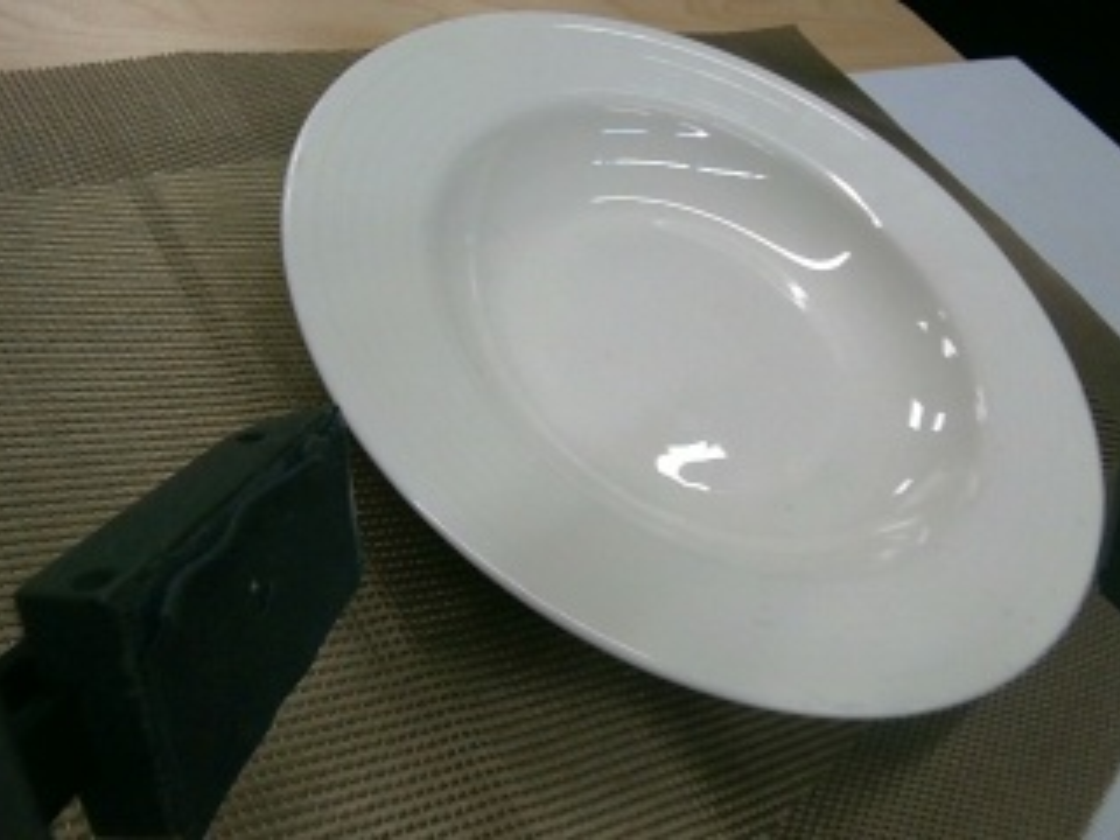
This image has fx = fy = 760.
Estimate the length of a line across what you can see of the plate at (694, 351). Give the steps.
Actual span: about 20.0 cm
Opposite edges: (298, 138), (1088, 590)
Span in pixels = sqrt((1088 - 298)^2 + (590 - 138)^2) = 910 px
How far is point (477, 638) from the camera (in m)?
0.152
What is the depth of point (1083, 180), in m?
0.413
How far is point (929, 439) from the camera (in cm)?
21.1
